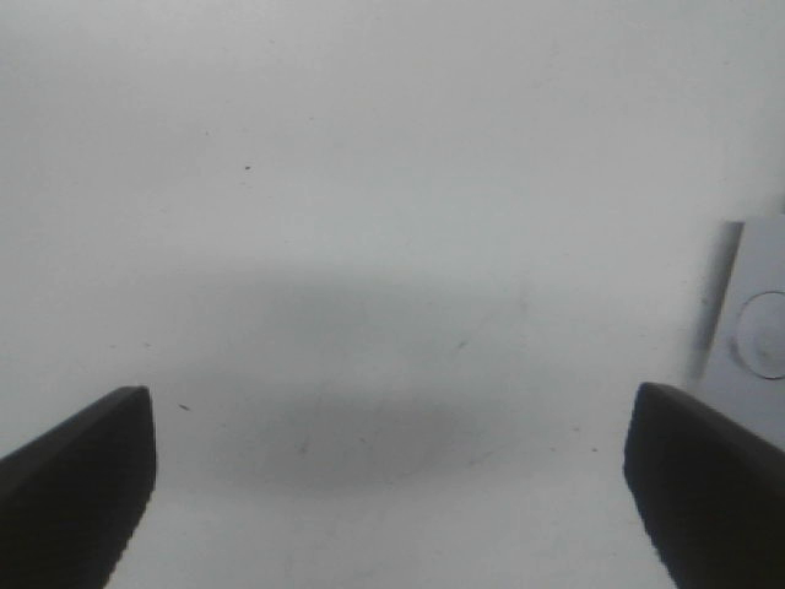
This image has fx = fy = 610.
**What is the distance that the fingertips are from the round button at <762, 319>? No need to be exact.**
The round button at <762, 319> is located 0.20 m from the end effector's fingertips.

